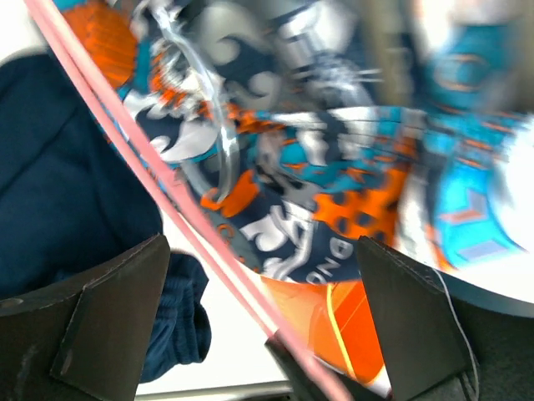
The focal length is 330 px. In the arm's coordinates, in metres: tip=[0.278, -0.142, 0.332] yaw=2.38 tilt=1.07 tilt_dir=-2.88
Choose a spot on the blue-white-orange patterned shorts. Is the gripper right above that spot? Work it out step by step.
Blue-white-orange patterned shorts: at (334, 191)
Where the gripper would land: (78, 214)
Error right in the image ≈ 0.081 m
Error up in the image ≈ 0.027 m
Image right, in the arm's axes = (cos(yaw), sin(yaw)) = (cos(2.38), sin(2.38)) = (-0.724, 0.690)
Image up, in the arm's axes = (-sin(yaw), cos(yaw)) = (-0.690, -0.724)
Move = error right × image right + error up × image up = 0.081 × (-0.724, 0.690) + 0.027 × (-0.690, -0.724) = (-0.077, 0.036) m
Target = tip + move = (0.278, -0.142) + (-0.077, 0.036) = (0.201, -0.106) m
Length of the move = √((-0.077)² + 0.036²) = 0.085 m
Lined up (within 0.02 m)? 0.085 ≥ 0.02, so no
